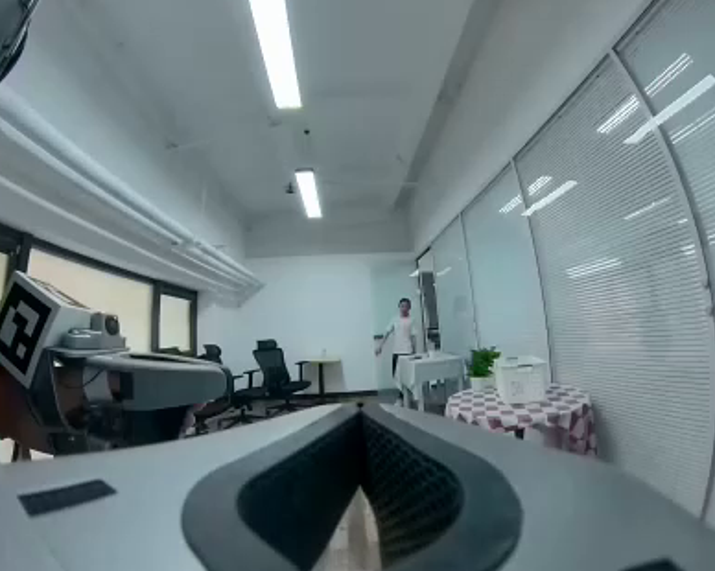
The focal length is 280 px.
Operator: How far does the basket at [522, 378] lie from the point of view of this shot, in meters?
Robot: The camera is 1.31 m from the basket at [522, 378].
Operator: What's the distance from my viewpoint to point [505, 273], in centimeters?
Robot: It's 221 cm away.
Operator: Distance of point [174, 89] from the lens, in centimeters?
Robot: Roughly 197 cm.
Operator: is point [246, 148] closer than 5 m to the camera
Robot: yes
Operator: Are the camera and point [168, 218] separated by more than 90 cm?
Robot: yes
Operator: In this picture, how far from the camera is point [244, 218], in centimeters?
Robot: About 489 cm from the camera.
